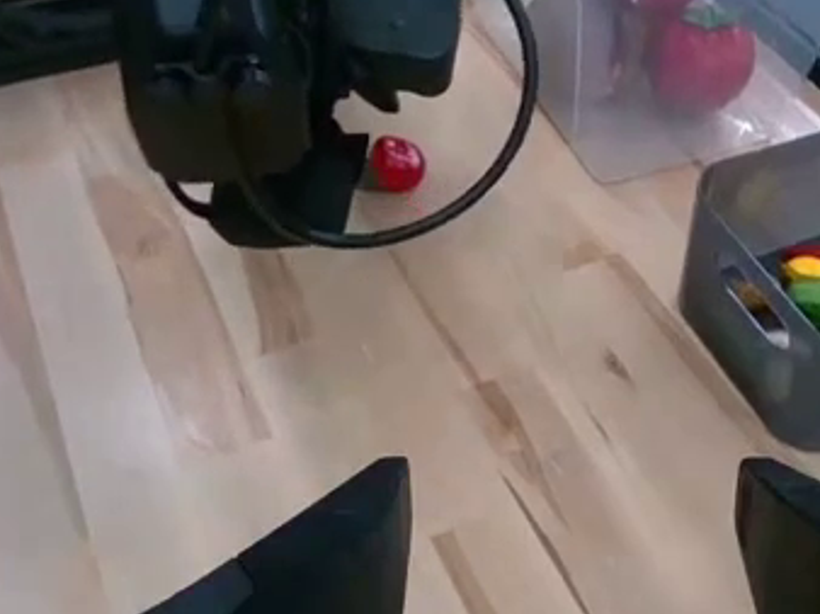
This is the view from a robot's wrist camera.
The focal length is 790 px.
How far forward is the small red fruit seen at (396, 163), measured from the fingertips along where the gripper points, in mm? Approximately 384 millimeters.
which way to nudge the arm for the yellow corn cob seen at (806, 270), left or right Right.
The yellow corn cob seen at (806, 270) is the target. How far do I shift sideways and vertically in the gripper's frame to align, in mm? 150 millimeters right, then 49 millimeters down.
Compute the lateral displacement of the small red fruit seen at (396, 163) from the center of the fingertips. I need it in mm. 84 millimeters left.
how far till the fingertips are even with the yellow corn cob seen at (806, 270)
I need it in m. Approximately 0.338 meters.
